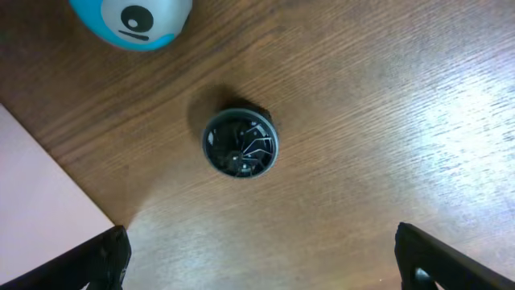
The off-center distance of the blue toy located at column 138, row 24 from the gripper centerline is 5.5 cm left.
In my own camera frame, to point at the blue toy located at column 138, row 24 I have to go up.
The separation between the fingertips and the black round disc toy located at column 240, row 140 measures 8.6 cm.
